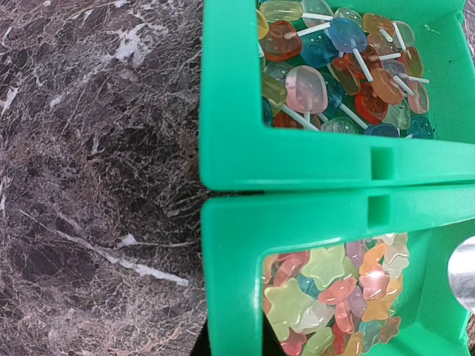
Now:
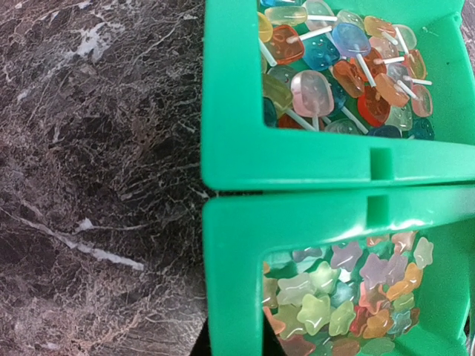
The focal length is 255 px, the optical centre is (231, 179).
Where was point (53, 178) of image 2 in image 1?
[93, 191]
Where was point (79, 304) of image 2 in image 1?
[119, 316]
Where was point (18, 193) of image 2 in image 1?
[54, 206]
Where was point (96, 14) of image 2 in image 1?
[134, 14]
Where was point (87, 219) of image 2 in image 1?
[130, 234]
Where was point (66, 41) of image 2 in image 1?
[102, 43]
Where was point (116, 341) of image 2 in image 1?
[155, 351]
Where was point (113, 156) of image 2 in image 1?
[158, 171]
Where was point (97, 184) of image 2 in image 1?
[141, 199]
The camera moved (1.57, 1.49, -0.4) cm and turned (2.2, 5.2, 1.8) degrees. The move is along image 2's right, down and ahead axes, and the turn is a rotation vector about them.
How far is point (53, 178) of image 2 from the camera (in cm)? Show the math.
Match in image 1: (93, 191)
Lens distortion: too large to triangulate
Estimated depth: about 12.4 cm
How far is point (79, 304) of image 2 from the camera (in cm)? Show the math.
Match in image 1: (119, 316)
Lens distortion: too large to triangulate
Estimated depth: about 12.6 cm
